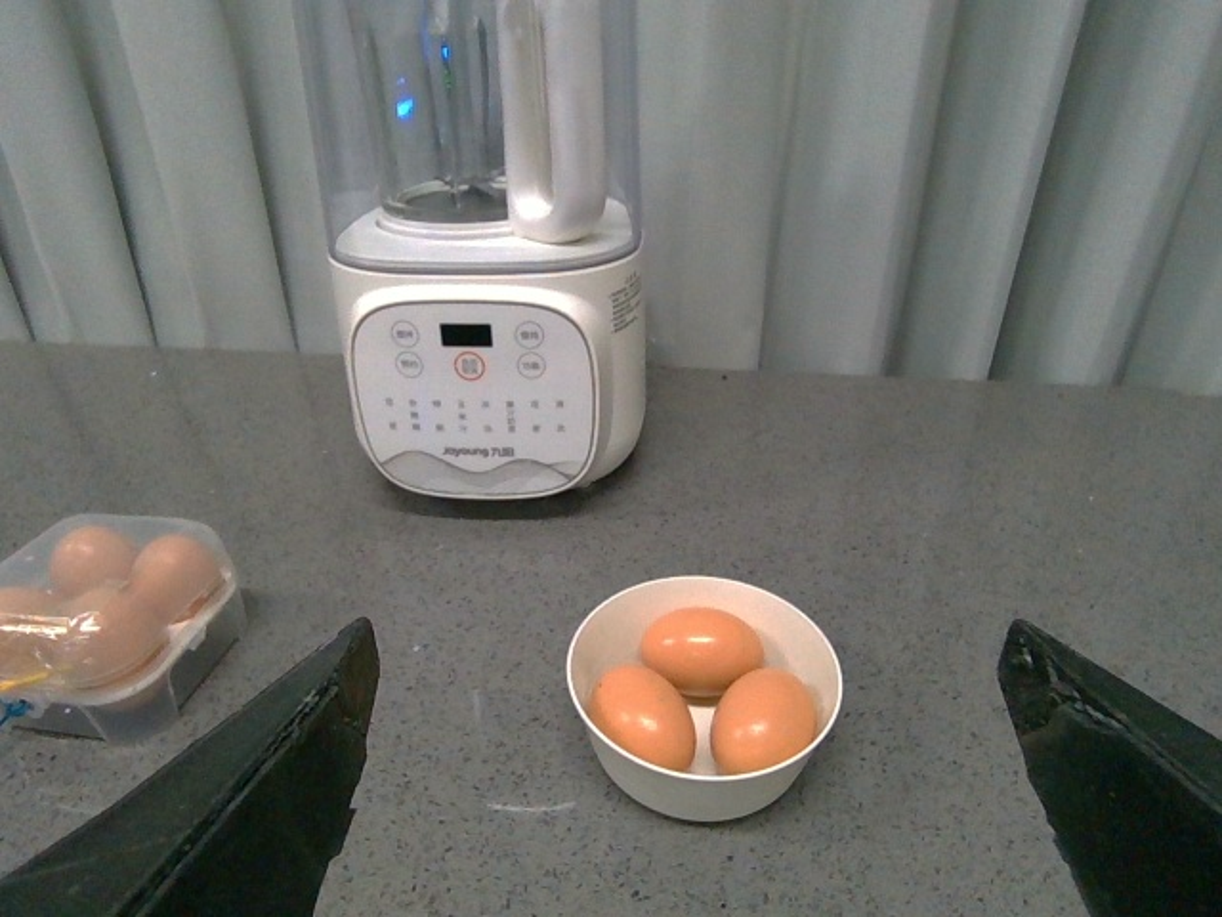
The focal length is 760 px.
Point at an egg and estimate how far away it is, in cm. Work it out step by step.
Location: (634, 707)
Opposite edges: (599, 683), (694, 747)
Apparent size = sqrt((694 - 599)^2 + (747 - 683)^2) = 115 px
Actual size ≈ 4.8 cm
Distance = focal length * actual size / apparent size = 760 * 4.8 / 115 = 31.7 cm
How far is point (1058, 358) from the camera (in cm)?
70.5
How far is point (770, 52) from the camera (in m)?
0.599
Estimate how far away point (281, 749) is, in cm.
7.6
